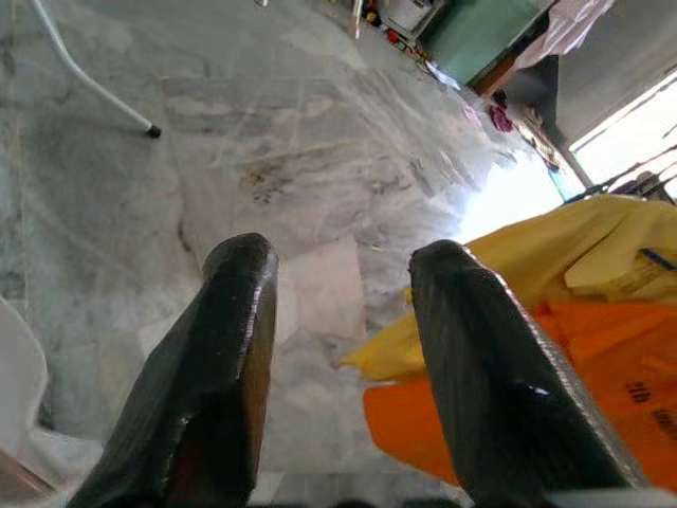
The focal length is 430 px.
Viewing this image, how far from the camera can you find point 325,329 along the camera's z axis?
1.048m

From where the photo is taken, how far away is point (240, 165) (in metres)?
1.161

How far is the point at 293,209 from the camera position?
119.2cm

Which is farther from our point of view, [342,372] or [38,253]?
[342,372]

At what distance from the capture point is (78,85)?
3.256ft

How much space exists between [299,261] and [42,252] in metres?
0.551

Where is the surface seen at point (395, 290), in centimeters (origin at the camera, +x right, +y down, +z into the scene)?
(16.4, 12.1, 126.8)

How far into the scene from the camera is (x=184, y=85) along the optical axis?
119.1cm

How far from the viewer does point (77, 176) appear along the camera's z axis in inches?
34.98

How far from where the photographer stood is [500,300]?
70 mm

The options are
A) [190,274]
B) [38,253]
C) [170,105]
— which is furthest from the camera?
[170,105]

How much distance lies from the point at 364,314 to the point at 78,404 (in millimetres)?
674

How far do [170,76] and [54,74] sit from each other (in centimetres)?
28.6

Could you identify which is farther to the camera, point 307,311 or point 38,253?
point 307,311

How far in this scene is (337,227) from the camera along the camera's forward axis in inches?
49.66

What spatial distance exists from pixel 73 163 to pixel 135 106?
0.792 feet

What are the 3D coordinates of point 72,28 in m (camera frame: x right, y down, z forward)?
(-0.668, -0.554, 1.066)

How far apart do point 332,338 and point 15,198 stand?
0.716 meters

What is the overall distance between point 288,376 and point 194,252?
34.3 centimetres

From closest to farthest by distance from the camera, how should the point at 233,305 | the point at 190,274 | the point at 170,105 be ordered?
the point at 233,305, the point at 190,274, the point at 170,105

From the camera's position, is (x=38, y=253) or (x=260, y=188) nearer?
(x=38, y=253)

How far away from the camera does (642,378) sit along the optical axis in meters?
0.501

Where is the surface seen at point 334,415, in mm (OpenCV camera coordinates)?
(-11, 367, 946)
